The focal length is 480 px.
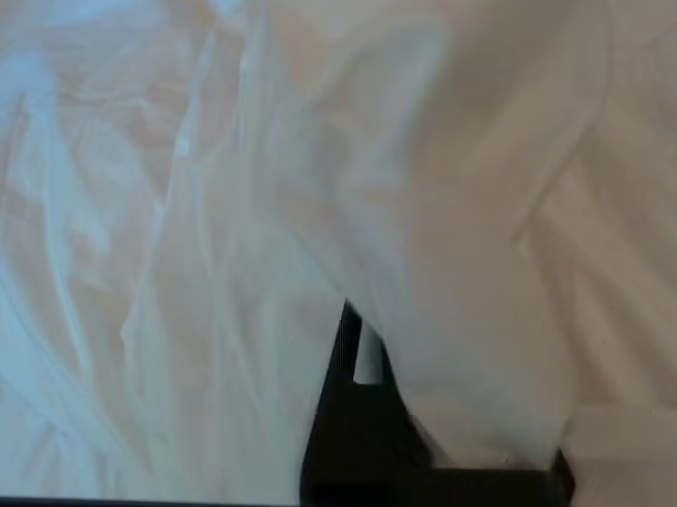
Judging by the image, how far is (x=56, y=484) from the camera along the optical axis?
34.0 cm

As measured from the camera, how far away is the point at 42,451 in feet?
1.174

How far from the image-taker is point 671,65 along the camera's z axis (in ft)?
0.818

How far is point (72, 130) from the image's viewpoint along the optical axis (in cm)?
38.1

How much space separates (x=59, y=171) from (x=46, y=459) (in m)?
0.209

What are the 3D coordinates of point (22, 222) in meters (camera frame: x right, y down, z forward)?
(-0.230, -0.023, 0.363)

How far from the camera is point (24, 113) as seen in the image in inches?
16.78

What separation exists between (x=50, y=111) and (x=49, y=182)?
0.083 meters

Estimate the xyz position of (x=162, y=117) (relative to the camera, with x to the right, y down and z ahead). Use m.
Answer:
(-0.124, -0.096, 0.350)

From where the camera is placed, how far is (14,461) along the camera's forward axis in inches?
14.30

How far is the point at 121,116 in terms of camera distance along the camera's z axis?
1.209 feet

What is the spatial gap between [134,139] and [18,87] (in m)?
0.199

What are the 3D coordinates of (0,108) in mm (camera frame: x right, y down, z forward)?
(-300, -129, 446)

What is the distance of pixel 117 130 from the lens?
361 mm

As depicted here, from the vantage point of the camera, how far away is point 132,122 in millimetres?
359
